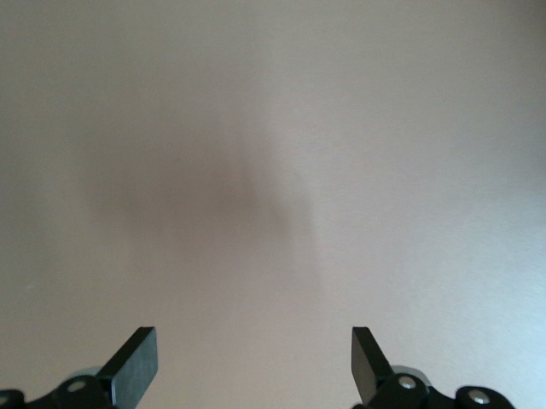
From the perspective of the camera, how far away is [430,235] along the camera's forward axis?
26.4 centimetres

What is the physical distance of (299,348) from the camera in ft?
0.90

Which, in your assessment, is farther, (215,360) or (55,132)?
(215,360)

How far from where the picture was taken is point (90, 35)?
0.730 feet

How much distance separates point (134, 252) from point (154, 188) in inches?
2.06

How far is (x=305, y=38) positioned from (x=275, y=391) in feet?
0.92

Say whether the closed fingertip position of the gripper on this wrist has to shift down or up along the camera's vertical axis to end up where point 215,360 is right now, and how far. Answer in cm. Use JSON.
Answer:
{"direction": "down", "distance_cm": 6.3}

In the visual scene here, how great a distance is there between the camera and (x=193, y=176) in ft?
0.80

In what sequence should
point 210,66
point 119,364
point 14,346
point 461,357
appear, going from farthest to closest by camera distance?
point 461,357, point 14,346, point 210,66, point 119,364

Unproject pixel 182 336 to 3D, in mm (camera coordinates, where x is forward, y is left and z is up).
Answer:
(266, 75, -104)

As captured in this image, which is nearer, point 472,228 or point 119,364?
point 119,364

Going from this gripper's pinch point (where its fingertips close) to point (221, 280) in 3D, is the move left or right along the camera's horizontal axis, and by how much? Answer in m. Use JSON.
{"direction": "left", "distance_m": 0.032}

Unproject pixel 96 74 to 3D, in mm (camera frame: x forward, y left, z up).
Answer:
(227, 124, 93)

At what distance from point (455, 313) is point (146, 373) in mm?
250

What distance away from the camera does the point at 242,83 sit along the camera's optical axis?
0.769 ft

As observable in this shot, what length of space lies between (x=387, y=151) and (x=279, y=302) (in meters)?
0.14

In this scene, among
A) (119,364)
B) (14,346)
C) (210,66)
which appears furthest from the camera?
(14,346)

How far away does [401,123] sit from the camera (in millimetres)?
247

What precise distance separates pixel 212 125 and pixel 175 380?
20.9 centimetres

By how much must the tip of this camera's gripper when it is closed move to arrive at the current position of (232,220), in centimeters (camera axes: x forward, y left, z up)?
(8.7, 2.2, 5.3)

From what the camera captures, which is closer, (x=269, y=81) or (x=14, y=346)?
(x=269, y=81)

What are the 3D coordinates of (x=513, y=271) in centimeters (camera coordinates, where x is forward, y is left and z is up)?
(27.4, -19.9, -5.3)

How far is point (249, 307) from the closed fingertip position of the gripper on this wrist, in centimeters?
10.2

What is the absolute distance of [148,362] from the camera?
14.2 centimetres

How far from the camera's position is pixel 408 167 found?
25.3 centimetres

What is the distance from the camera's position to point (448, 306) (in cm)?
27.6
